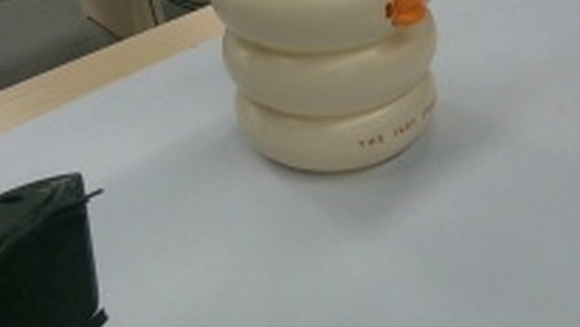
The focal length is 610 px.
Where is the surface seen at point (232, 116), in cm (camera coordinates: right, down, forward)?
(-3.2, -2.7, 35.4)

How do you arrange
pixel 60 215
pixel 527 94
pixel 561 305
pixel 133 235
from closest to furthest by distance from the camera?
pixel 60 215 < pixel 561 305 < pixel 133 235 < pixel 527 94

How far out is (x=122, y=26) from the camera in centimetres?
204.9

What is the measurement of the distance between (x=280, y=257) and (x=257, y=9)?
0.104 meters

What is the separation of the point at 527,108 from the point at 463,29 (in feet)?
0.338

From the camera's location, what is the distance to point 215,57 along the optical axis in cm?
41.6

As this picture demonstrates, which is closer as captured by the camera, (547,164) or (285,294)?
(285,294)

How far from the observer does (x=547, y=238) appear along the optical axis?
0.820 feet

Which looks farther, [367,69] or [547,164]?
[547,164]

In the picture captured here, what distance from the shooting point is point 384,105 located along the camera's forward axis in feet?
0.911

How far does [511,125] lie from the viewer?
0.314m

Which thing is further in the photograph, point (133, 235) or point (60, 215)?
point (133, 235)

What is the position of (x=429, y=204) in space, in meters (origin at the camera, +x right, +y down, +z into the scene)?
(0.064, 0.019, 0.276)

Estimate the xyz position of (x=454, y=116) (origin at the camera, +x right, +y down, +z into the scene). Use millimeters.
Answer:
(90, -25, 327)

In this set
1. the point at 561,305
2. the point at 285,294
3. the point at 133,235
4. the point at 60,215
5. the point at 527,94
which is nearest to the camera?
the point at 60,215

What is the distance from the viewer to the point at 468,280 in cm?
23.8

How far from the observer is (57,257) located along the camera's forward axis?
0.084 meters

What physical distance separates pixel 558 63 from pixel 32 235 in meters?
0.347

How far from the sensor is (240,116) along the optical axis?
306 millimetres

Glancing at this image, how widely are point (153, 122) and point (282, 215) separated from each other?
120 millimetres

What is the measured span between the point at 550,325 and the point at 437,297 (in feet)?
0.137

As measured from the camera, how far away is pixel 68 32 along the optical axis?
2.236m

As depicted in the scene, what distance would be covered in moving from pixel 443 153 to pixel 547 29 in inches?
6.08
